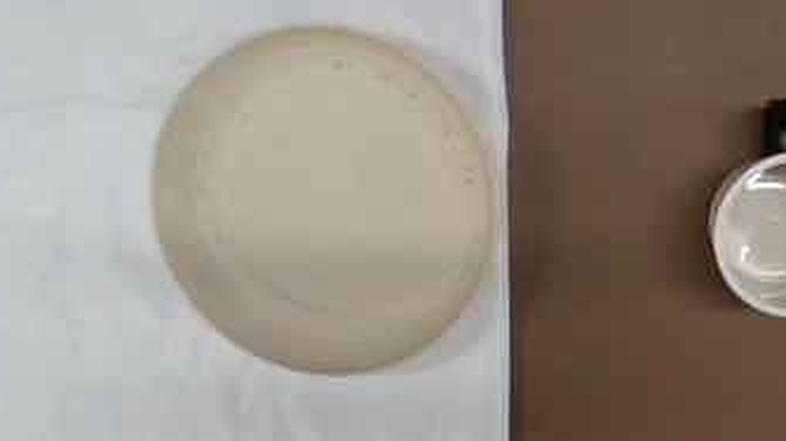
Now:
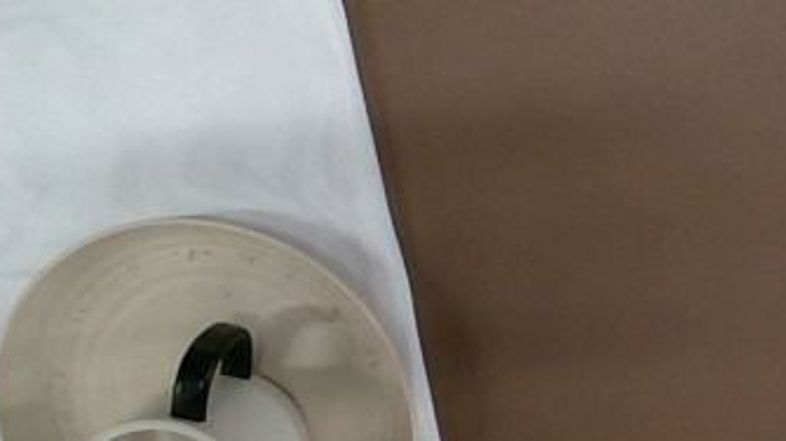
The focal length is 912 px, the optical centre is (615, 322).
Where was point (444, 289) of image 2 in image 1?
[536, 129]
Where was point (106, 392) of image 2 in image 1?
[240, 173]
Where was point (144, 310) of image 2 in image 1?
[287, 107]
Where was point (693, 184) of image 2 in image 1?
[752, 72]
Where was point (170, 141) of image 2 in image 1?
out of view
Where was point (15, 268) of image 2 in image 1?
[187, 56]
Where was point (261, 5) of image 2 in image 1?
out of view
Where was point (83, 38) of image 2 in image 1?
out of view
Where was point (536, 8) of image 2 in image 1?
out of view
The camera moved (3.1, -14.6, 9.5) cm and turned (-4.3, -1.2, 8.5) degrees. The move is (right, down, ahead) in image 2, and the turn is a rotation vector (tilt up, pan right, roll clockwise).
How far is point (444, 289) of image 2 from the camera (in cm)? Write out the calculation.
Match in image 1: (536, 129)
Lens distortion: small
Corrected for the turn = (536, 129) rotated by (4.3, 1.2, -8.5) degrees = (521, 70)
Disparity in y = 70 - 289 = -219 px
Pixels from centre = 70 - 322 = -252 px
Depth = (focal length × move down - pixels from centre × move ahead) / disparity = (912 × (-14.6) - (-252) × 9.5) / (-219) = (-13315.2 - (-2394)) / (-219) = -10921.2 / (-219) = 49.9 cm
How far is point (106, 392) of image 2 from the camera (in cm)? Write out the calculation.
Match in image 1: (240, 173)
Lens distortion: small
Corrected for the turn = (240, 173) rotated by (4.3, 1.2, -8.5) degrees = (234, 160)
Disparity in y = 160 - 392 = -232 px
Pixels from centre = 160 - 322 = -162 px
Depth = (focal length × move down - pixels from centre × move ahead) / disparity = (912 × (-14.6) - (-162) × 9.5) / (-232) = (-13315.2 - (-1539)) / (-232) = -11776.2 / (-232) = 50.8 cm
